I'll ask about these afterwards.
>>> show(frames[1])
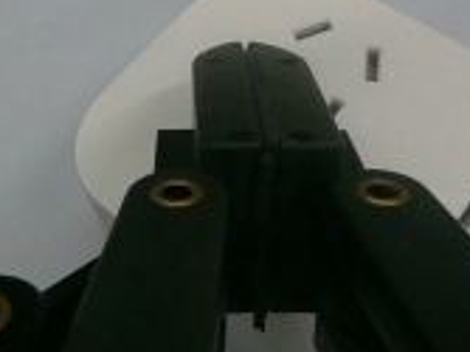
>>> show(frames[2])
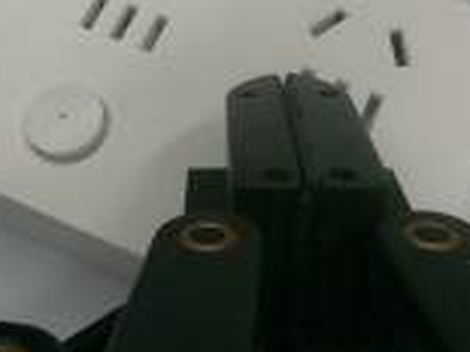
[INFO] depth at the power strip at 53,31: 12.3 centimeters
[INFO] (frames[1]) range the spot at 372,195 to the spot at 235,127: 2.0 centimeters
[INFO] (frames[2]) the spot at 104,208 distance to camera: 11.1 centimeters
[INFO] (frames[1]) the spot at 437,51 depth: 11.7 centimeters
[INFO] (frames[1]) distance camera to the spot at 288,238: 8.5 centimeters
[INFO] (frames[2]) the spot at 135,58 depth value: 12.1 centimeters
